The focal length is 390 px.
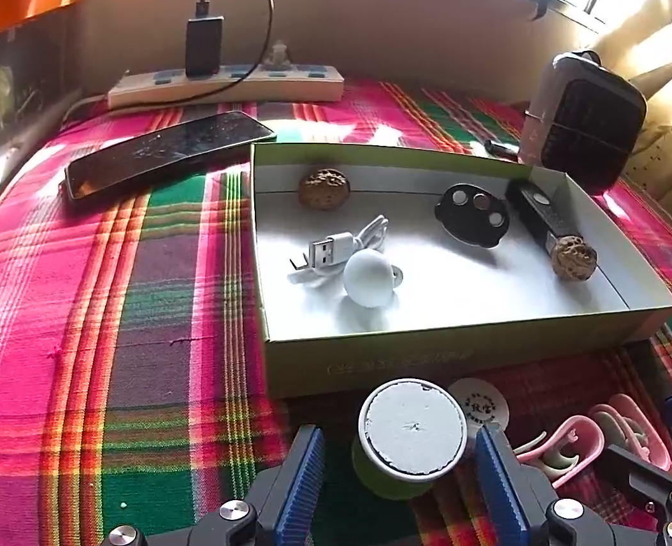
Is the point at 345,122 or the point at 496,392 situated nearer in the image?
the point at 496,392

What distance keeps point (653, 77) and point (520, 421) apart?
25.01 inches

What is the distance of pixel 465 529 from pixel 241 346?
11.6 cm

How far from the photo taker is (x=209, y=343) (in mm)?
162

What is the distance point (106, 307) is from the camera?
16.9cm

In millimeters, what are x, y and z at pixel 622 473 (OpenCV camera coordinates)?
(119, 82, 117)

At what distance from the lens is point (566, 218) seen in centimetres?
27.6

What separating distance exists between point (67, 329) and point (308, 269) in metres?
0.13

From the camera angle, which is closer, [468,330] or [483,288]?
[468,330]

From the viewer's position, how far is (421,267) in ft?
0.69

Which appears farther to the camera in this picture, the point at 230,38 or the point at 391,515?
the point at 230,38

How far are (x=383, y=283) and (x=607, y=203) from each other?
0.34 m

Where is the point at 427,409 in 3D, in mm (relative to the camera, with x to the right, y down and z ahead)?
(28, 42, 114)

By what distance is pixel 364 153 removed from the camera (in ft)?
0.79

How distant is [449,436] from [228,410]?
83 millimetres

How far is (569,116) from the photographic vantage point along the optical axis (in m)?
0.29

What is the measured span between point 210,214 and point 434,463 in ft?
0.61

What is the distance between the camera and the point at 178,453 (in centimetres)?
12.5

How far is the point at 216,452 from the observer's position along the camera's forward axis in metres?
0.13

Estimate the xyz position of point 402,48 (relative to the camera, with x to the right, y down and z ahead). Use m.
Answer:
(0.084, -0.340, 0.514)

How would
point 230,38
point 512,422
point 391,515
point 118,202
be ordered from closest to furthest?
1. point 391,515
2. point 512,422
3. point 118,202
4. point 230,38

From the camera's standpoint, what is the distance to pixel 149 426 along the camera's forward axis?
13.0cm

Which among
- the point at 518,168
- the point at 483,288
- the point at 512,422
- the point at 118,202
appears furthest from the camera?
the point at 518,168
